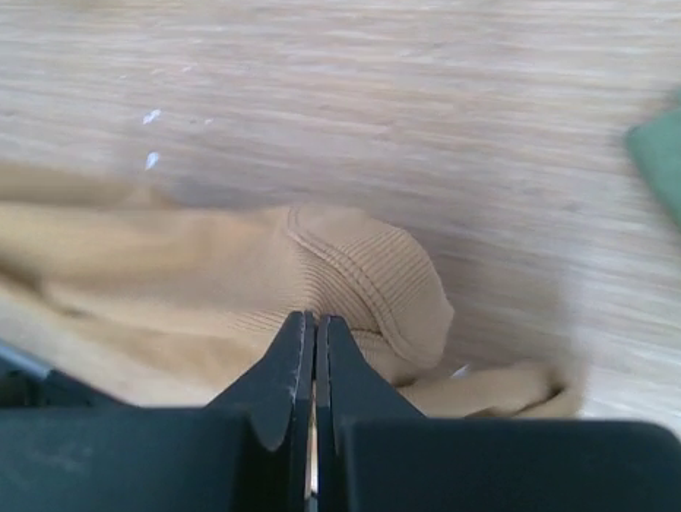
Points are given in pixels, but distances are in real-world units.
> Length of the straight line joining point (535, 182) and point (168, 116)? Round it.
Estimated: 0.33 m.
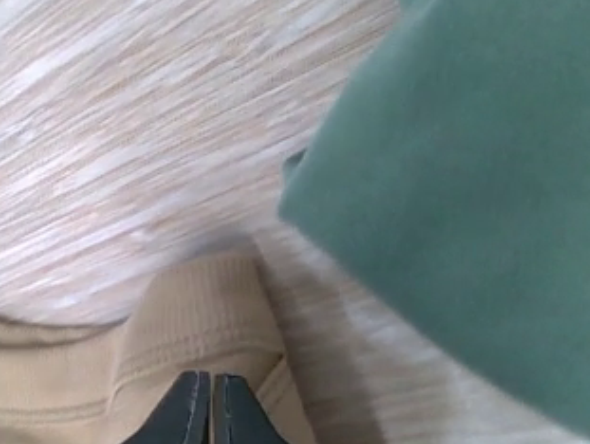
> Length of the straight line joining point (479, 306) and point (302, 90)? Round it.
Estimated: 0.07 m.
